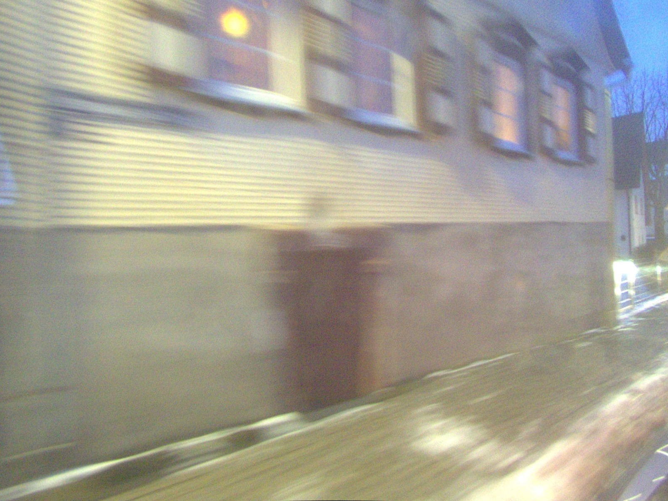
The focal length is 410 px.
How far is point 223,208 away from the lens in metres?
3.24

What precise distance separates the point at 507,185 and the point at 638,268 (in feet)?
20.5

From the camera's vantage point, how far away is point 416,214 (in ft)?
14.7

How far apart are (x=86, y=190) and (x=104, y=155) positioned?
25 centimetres

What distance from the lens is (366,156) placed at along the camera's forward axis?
4.11m

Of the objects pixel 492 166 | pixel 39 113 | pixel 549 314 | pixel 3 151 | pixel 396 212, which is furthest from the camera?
pixel 549 314

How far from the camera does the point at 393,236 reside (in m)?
4.27

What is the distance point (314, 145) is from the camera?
375 centimetres

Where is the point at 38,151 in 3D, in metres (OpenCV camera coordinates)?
(-1.82, -0.59, 2.57)

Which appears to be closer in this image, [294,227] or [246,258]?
[246,258]

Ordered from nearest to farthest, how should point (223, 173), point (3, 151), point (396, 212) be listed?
point (3, 151)
point (223, 173)
point (396, 212)

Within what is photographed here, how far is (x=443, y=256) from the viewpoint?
15.5 ft

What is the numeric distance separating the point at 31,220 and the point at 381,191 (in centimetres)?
290

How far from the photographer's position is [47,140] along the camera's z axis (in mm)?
2589

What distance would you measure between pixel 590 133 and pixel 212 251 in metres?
6.56

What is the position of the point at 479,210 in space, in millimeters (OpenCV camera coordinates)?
(1822, -485, 5150)

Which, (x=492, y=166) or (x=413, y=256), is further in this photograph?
(x=492, y=166)

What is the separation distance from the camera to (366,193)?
4.10 m

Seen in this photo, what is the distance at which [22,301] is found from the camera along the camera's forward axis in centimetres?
245

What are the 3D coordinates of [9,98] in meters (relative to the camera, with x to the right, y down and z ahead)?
(-1.89, -0.85, 2.42)

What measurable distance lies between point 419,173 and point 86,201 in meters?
3.20

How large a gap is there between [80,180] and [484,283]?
435 centimetres
